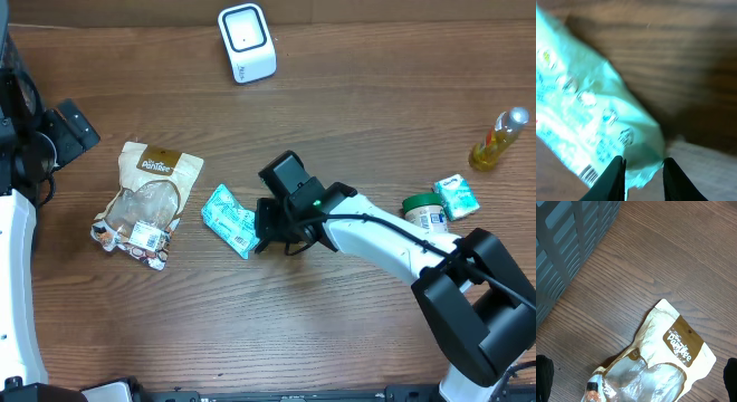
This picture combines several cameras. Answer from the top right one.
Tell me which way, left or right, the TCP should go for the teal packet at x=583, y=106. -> left
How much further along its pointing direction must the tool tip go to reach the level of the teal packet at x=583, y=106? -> 2.1 cm
